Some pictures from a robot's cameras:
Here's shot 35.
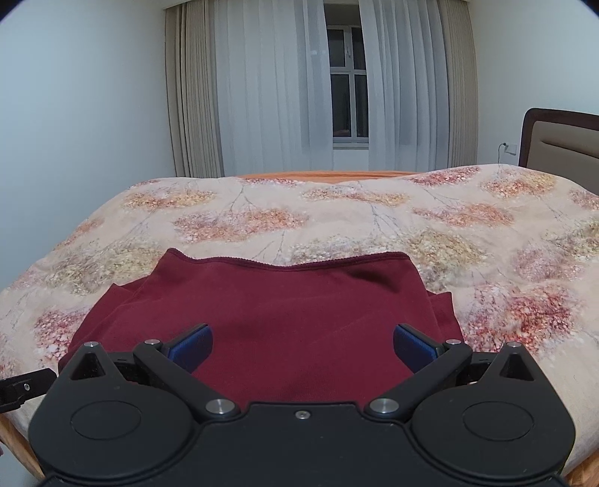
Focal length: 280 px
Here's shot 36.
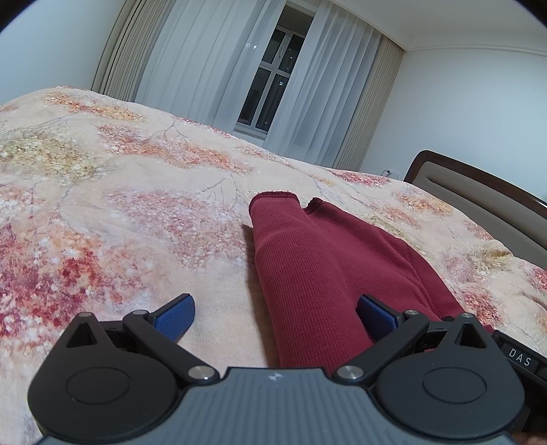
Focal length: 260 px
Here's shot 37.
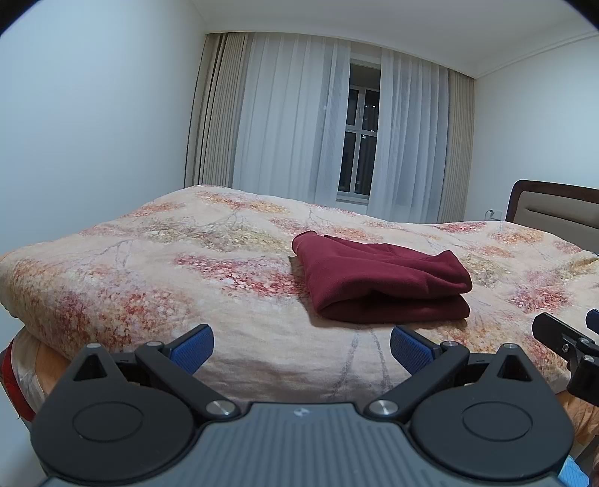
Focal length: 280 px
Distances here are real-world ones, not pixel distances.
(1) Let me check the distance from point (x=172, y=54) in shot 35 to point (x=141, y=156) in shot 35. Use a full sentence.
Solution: The real-world distance between point (x=172, y=54) in shot 35 and point (x=141, y=156) in shot 35 is approximately 4.0 feet.
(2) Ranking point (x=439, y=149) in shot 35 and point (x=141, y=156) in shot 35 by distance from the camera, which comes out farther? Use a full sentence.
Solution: As for point (x=439, y=149) in shot 35 and point (x=141, y=156) in shot 35, the farther away is point (x=439, y=149) in shot 35.
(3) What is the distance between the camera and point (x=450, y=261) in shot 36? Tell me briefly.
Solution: The depth at point (x=450, y=261) in shot 36 is 1.5 feet.
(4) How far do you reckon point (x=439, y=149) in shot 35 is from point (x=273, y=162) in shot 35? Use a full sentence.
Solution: The straight-line distance between point (x=439, y=149) in shot 35 and point (x=273, y=162) in shot 35 is 5.6 feet.
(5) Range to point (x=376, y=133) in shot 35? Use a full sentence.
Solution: Point (x=376, y=133) in shot 35 has a depth from the camera of 8.2 feet.
